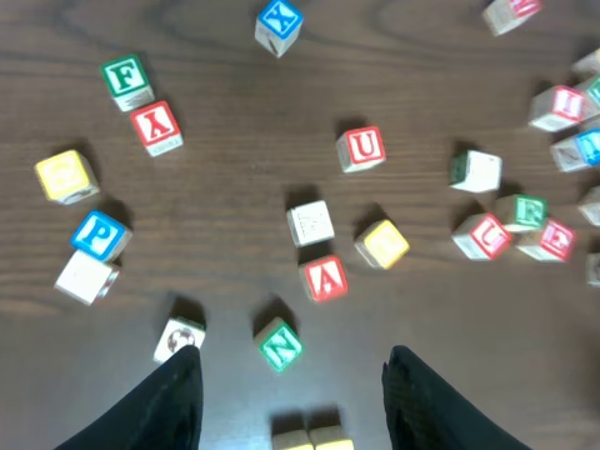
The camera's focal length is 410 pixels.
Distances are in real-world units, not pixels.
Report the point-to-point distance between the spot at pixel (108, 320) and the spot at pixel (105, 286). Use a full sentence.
Taking depth into account, the spot at pixel (108, 320) and the spot at pixel (105, 286) are 34 millimetres apart.
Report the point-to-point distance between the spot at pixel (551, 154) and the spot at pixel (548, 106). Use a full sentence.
Taking depth into account, the spot at pixel (551, 154) and the spot at pixel (548, 106) are 52 millimetres apart.
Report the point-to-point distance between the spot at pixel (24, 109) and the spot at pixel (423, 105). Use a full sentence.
Taking depth into account, the spot at pixel (24, 109) and the spot at pixel (423, 105) are 355 millimetres apart.
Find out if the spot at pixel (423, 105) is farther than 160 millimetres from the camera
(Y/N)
Y
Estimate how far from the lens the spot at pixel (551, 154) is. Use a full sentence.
Along the camera's viewing axis, the spot at pixel (551, 154) is 417 millimetres out.
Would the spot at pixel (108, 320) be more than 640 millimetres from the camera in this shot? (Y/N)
N
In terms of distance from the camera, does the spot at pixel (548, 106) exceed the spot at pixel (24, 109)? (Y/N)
Y
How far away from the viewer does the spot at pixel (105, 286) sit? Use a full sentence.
From the lens, the spot at pixel (105, 286) is about 309 millimetres away.
